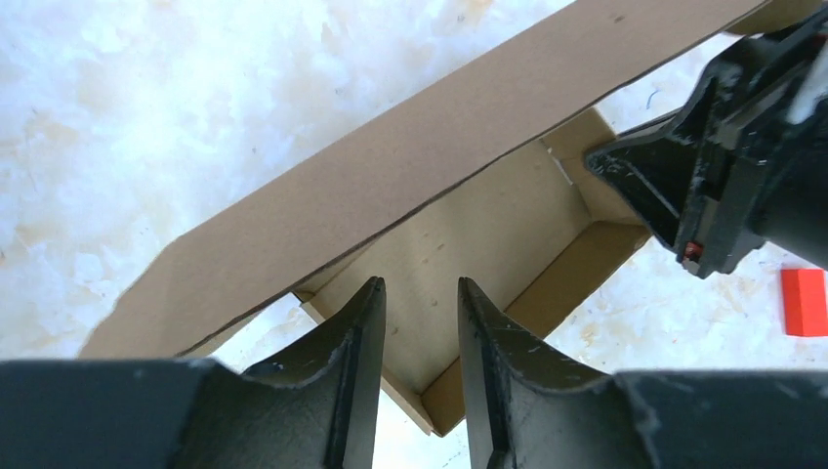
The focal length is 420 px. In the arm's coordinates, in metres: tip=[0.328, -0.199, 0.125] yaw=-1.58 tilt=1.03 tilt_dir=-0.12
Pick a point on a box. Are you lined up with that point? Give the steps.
Box: pixel (467, 224)
Where the gripper would land if it went straight down: (388, 294)
Gap right in the image ≈ 0.049 m
Gap up in the image ≈ 0.043 m
Image right, in the arm's axes = (cos(yaw), sin(yaw)) = (cos(-1.58), sin(-1.58)) = (-0.009, -1.000)
Image up, in the arm's axes = (-sin(yaw), cos(yaw)) = (1.000, -0.009)
Move = gap right × image right + gap up × image up = 0.049 × (-0.009, -1.000) + 0.043 × (1.000, -0.009) = (0.043, -0.049) m
Target = tip + move = (0.328, -0.199) + (0.043, -0.049) = (0.371, -0.248) m
Length of the move = √(0.043² + (-0.049)²) = 0.065 m
Lined up (within 0.02 m)? 0.065 ≥ 0.02, so no
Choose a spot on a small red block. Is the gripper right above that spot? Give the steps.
Small red block: pixel (803, 280)
Where the gripper would land if it went straight down: (388, 294)
Gap right in the image ≈ 0.311 m
Gap up in the image ≈ 0.011 m
Image right, in the arm's axes = (cos(yaw), sin(yaw)) = (cos(-1.58), sin(-1.58)) = (-0.009, -1.000)
Image up, in the arm's axes = (-sin(yaw), cos(yaw)) = (1.000, -0.009)
Move = gap right × image right + gap up × image up = 0.311 × (-0.009, -1.000) + 0.011 × (1.000, -0.009) = (0.008, -0.311) m
Target = tip + move = (0.328, -0.199) + (0.008, -0.311) = (0.336, -0.510) m
Length of the move = √(0.008² + (-0.311)²) = 0.311 m
Lined up (within 0.02 m)? 0.311 ≥ 0.02, so no
